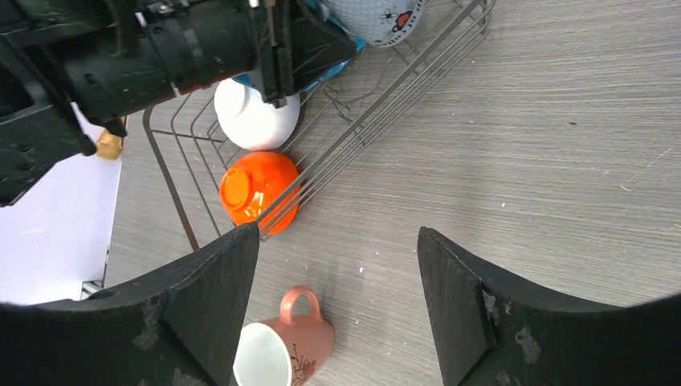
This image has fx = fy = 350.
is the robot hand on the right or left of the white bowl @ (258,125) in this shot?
Right
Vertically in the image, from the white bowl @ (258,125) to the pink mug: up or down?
Down
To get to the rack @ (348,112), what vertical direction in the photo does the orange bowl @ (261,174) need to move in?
Up
